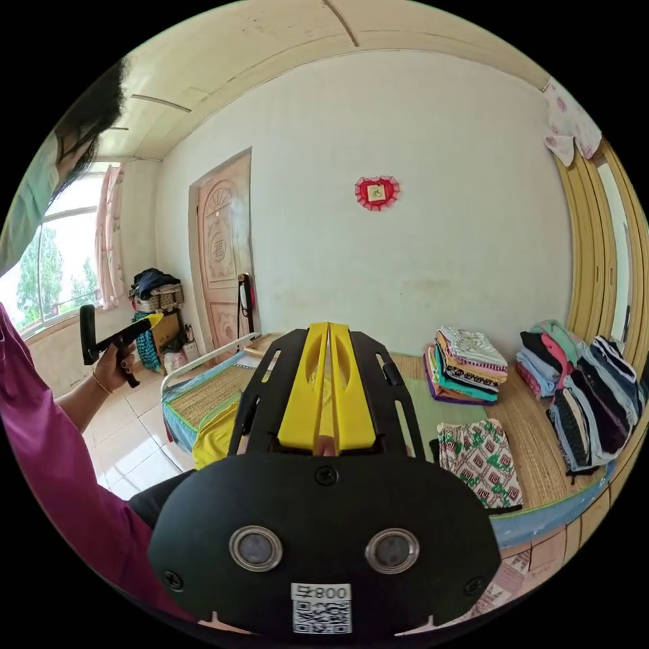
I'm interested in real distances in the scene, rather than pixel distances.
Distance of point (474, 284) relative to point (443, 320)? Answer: About 34.2 cm apart.
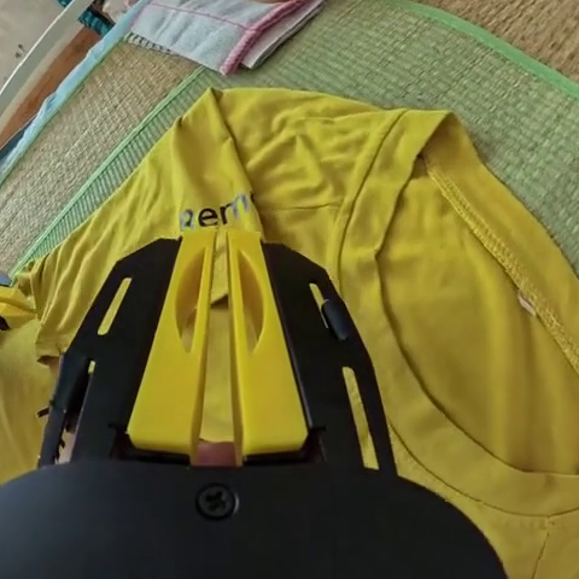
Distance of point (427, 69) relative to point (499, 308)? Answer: About 20.0 cm apart.
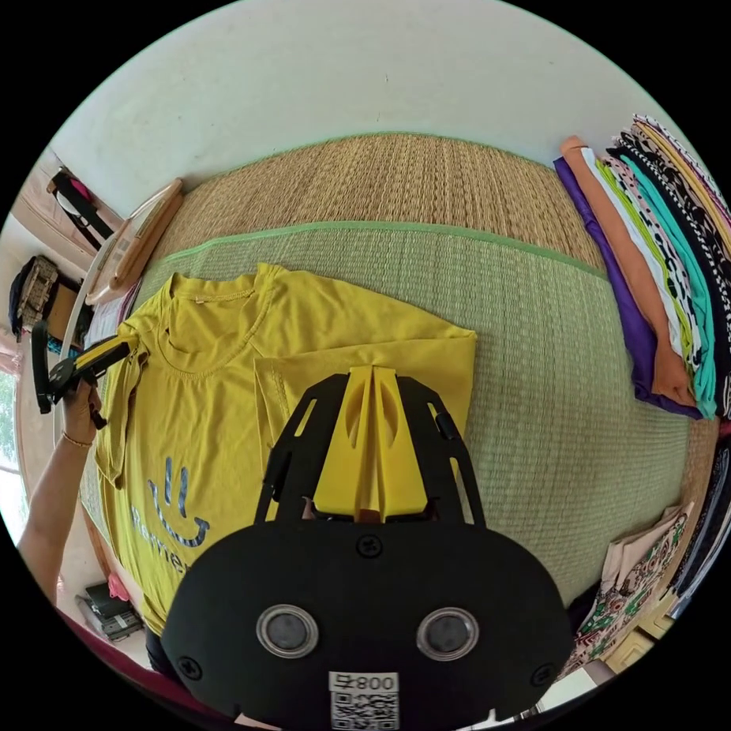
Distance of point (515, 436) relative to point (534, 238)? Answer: About 27.5 cm apart.
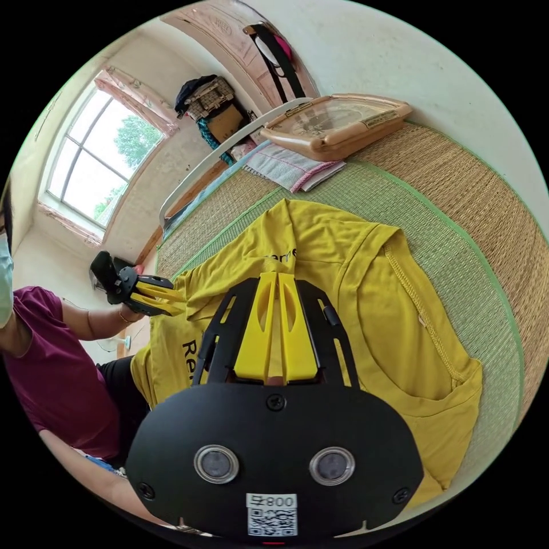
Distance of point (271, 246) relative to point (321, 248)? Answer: About 9.5 cm apart.
